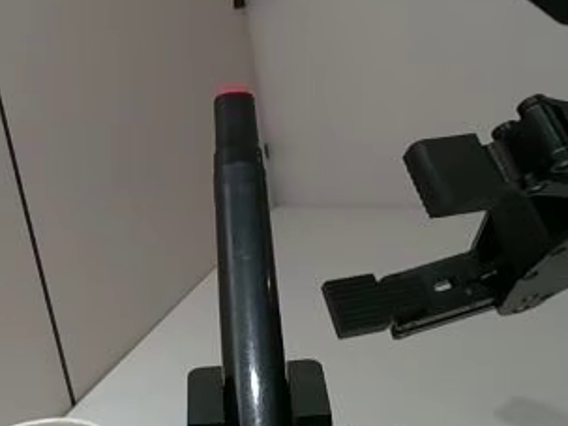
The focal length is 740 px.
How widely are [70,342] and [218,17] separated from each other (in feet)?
1.19

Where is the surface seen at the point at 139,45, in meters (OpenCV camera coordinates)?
(-0.124, -0.143, 0.619)

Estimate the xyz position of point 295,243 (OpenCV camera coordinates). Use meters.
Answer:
(0.010, 0.030, 0.770)

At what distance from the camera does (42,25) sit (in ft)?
1.66

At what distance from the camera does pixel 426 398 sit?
19.76 inches

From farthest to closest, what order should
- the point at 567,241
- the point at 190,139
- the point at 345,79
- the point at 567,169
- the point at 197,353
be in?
1. the point at 345,79
2. the point at 190,139
3. the point at 197,353
4. the point at 567,241
5. the point at 567,169

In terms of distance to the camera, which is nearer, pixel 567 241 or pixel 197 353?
pixel 567 241

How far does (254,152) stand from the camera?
0.595ft

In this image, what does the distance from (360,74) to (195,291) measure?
28.1 cm

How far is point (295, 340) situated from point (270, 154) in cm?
30.3

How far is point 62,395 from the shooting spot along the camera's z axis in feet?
1.77

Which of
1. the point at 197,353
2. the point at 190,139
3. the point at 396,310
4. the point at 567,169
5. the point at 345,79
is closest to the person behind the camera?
the point at 567,169

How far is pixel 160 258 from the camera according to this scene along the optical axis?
660mm

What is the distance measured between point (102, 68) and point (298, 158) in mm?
309

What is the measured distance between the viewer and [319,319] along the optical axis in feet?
2.03

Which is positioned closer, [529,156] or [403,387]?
[529,156]

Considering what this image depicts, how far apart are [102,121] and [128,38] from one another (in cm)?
7.9

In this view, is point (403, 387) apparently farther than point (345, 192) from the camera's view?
No

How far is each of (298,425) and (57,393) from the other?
0.42 meters

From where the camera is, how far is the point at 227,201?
6.94 inches

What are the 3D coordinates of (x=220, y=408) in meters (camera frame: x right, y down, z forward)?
(-0.014, 0.040, 0.158)

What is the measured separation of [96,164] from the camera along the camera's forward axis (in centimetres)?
57.1

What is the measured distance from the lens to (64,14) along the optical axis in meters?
0.53
